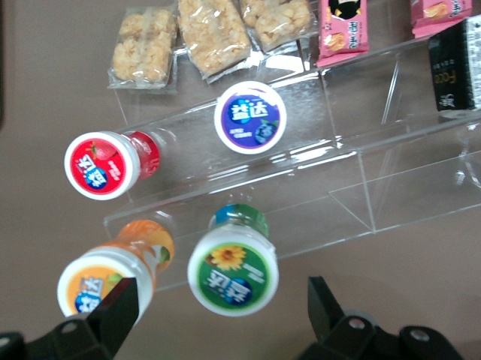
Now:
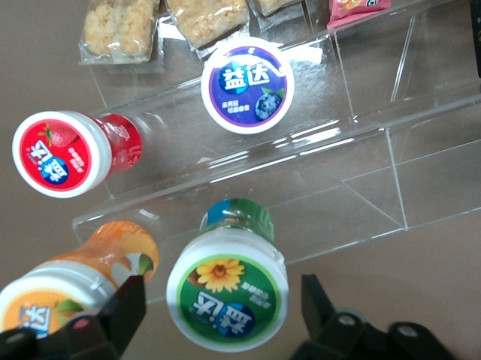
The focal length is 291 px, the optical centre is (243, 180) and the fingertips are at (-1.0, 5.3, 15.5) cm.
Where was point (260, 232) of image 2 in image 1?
[257, 229]
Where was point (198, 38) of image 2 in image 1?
[208, 69]
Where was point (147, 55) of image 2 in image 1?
[165, 81]
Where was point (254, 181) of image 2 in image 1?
[253, 191]
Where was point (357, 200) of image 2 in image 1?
[335, 208]
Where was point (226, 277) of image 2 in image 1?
[232, 259]
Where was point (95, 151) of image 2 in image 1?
[129, 163]
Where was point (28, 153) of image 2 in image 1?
[76, 164]
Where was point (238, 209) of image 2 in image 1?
[240, 212]
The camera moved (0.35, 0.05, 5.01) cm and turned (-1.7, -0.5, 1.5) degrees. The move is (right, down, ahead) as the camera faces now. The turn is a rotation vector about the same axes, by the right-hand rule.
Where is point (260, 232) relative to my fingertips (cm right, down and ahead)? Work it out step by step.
Same point in image 1: (257, 229)
Lens distortion: small
With the camera's turn undone = (257, 229) rotated by (1.7, 0.5, -1.5) degrees = (261, 220)
Shift in y = 220 - 232 = -12 px
Pixels from centre = 220 - 180 = 40 px
Depth = (focal length * move down - pixels from centre * move ahead) / shift = (291 * 0.05 - 40 * 5.01) / (-12) = (14.55 - 200.4) / (-12) = -185.85 / (-12) = 15.5 cm
Right of the camera = (x - centre x) * depth / focal length = (260 - 243) * 15.5 / 291 = 0.9 cm
Down from the camera = (y - centre y) * depth / focal length = (232 - 180) * 15.5 / 291 = 2.8 cm
From the fingertips = (right, down, depth) - fingertips = (0.9, 2.8, 15.5) - (-1.0, 5.3, 15.5) = (1.9, -2.5, 0.0) cm
Would the fingertips close on that exact spot? no
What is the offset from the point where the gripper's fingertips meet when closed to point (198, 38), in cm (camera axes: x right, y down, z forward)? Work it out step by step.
Same point in image 1: (208, 69)
Lens distortion: small
With the camera's turn undone = (208, 69) rotated by (1.7, 0.5, -1.5) degrees = (207, 60)
Shift in y = 60 - 38 = 22 px
Pixels from centre = 60 - 180 = -120 px
Depth = (focal length * move down - pixels from centre * move ahead) / shift = (291 * 0.05 - (-120) * 5.01) / 22 = (14.55 - (-601.2)) / 22 = 615.75 / 22 = 28.0 cm
Right of the camera: about -4.4 cm
Down from the camera: about -13.8 cm
From the fingertips = (right, down, depth) - fingertips = (-4.4, -13.8, 28.0) - (-1.0, 5.3, 15.5) = (-3.4, -19.1, 12.5) cm
Would the fingertips close on that exact spot? no
